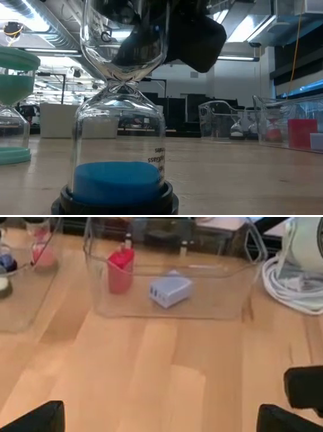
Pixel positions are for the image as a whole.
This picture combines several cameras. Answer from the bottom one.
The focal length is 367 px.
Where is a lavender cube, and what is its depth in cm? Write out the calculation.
Location: (170, 291)
Edges: (152, 298), (188, 279)
Apparent size = sqrt((188 - 152)^2 + (298 - 279)^2) = 41 px
Real size: about 5.7 cm
Distance from the camera = focal length * real size / apparent size = 367 * 5.7 / 41 = 51.0 cm
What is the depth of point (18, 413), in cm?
43.2
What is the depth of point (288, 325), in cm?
56.0
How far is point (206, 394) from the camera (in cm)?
46.0
